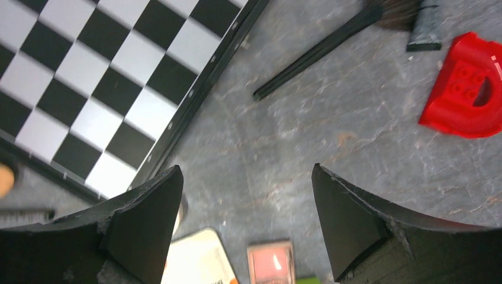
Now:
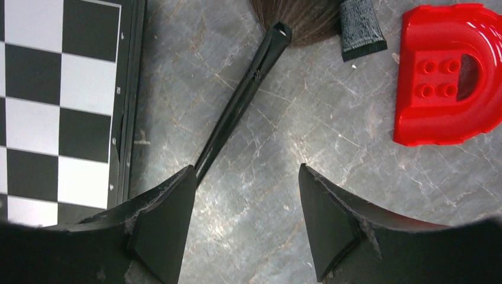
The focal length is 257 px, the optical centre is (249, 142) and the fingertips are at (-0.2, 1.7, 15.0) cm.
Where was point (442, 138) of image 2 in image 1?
[455, 131]
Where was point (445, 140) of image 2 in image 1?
[456, 132]
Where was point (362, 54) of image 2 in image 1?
[422, 49]
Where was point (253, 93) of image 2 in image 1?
[339, 43]
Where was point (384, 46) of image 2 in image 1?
[438, 48]
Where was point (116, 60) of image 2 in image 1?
out of view
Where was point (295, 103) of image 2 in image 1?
[363, 65]
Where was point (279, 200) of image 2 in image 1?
[321, 133]
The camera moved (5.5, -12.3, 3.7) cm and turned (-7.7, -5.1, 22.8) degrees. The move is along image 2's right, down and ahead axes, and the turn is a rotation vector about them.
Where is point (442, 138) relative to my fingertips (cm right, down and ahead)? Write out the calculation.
In image 1: (455, 131)
Lens distortion: small
With the camera's turn undone = (455, 131) rotated by (7.7, 5.1, -22.8) degrees = (473, 0)
Shift in y = 0 − 138 = -138 px
Pixels from centre = 0 − 142 = -142 px
Depth = (focal length × move down − pixels from centre × move ahead) / shift = (257 × (-12.3) − (-142) × 3.7) / (-138) = (-3161.1 − (-525.4)) / (-138) = -2635.7 / (-138) = 19.1 cm
Right of the camera ≈ 14.5 cm
Down from the camera ≈ -0.3 cm
From the fingertips = (right, down, depth) − fingertips = (14.5, -0.3, 19.1) − (-0.2, 1.7, 15.0) = (14.7, -2.0, 4.1) cm
Would closing now pinch that exact spot? no
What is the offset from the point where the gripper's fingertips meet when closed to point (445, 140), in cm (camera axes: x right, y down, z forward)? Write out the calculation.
In image 1: (456, 132)
Lens distortion: small
With the camera's turn undone = (456, 132) rotated by (7.7, 5.1, -22.8) degrees = (475, 1)
Shift in y = 1 − 140 = -139 px
Pixels from centre = 1 − 142 = -141 px
Depth = (focal length × move down − pixels from centre × move ahead) / shift = (257 × (-12.3) − (-141) × 3.7) / (-139) = (-3161.1 − (-521.7)) / (-139) = -2639.4 / (-139) = 19.0 cm
Right of the camera ≈ 14.7 cm
Down from the camera ≈ -0.2 cm
From the fingertips = (right, down, depth) − fingertips = (14.7, -0.2, 19.0) − (-0.2, 1.7, 15.0) = (14.9, -1.9, 4.0) cm
Would closing now pinch that exact spot? no
